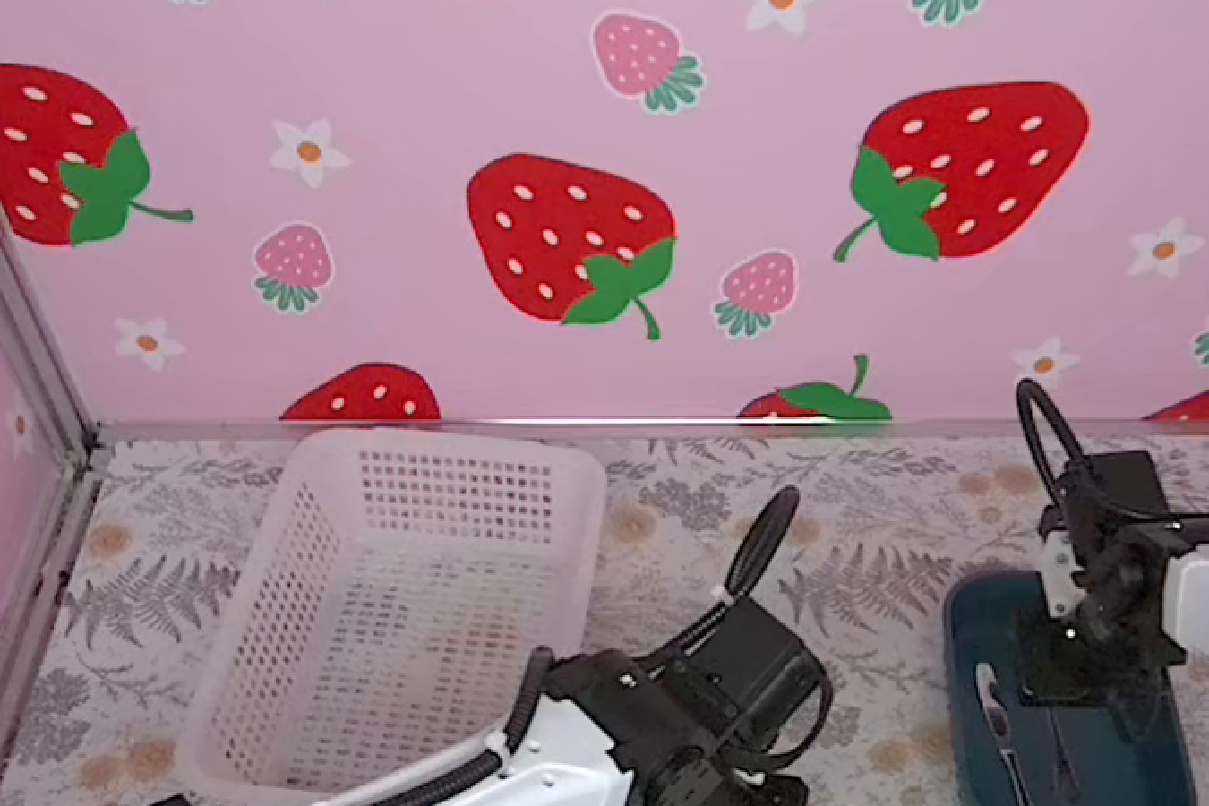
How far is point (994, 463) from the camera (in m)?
1.229
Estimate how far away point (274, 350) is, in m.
1.205
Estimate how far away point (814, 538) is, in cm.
116.7
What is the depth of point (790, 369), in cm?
123.0
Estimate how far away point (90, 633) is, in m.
1.100
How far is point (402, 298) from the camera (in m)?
1.176
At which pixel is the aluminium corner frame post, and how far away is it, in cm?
(60, 337), 119.4 cm
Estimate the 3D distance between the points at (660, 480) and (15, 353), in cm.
59.3
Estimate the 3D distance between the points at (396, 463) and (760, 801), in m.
0.488
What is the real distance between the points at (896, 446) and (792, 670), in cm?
59.7
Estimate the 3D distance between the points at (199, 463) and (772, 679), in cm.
73.8
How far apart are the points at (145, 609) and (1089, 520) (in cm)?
76.2
